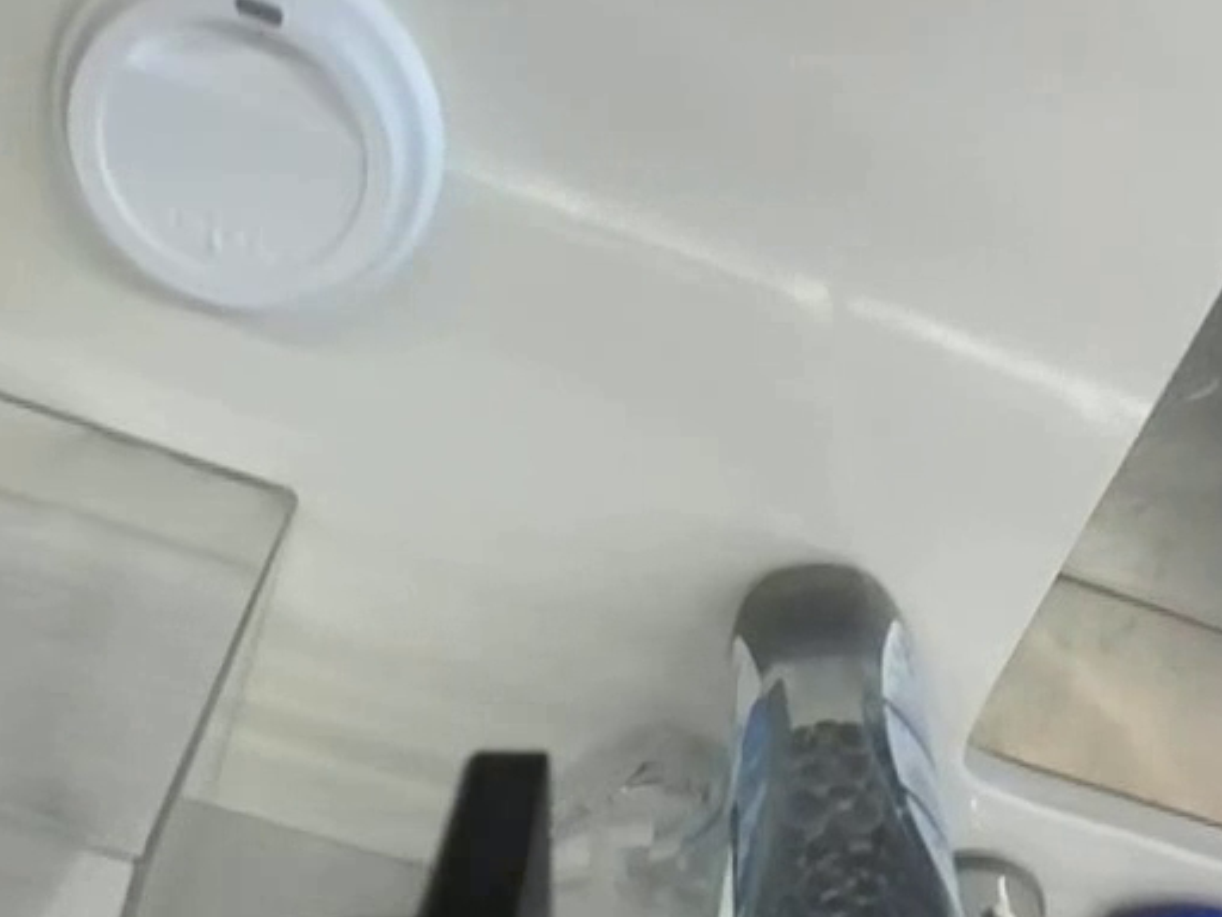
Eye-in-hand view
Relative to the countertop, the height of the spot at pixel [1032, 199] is 0.0 cm.
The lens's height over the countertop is 42.4 cm.
